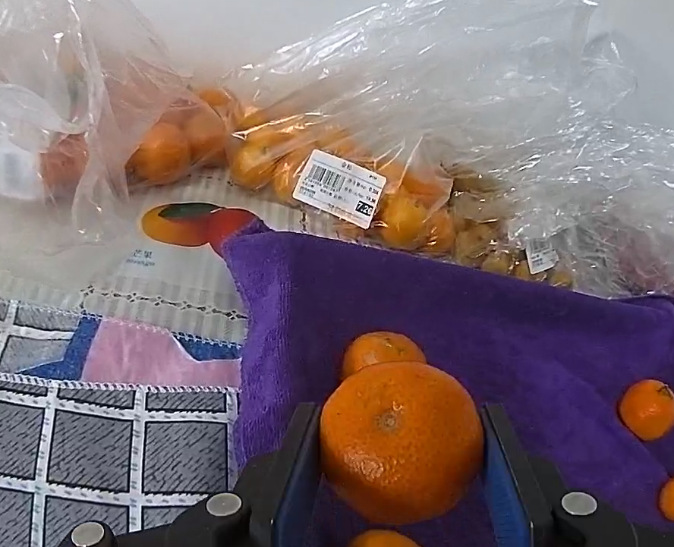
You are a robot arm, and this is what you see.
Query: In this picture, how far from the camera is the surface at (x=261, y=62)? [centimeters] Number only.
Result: 31.4
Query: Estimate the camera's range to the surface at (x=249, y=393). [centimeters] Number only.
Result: 18.3
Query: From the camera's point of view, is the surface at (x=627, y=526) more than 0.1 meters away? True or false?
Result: False
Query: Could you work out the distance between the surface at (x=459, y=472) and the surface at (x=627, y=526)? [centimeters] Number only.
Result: 4.1
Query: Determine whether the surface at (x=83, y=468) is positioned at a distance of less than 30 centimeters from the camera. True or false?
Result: True
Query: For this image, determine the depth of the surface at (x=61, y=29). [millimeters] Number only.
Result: 140
